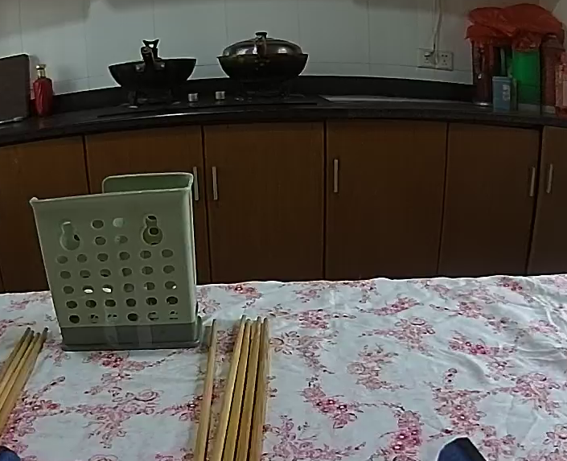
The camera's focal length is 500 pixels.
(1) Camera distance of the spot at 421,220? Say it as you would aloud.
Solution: one hundred sixty-four centimetres
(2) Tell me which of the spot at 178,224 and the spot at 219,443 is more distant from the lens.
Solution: the spot at 178,224
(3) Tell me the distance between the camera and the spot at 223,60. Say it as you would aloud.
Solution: one hundred sixty-eight centimetres
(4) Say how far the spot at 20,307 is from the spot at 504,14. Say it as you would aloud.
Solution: two hundred fourteen centimetres
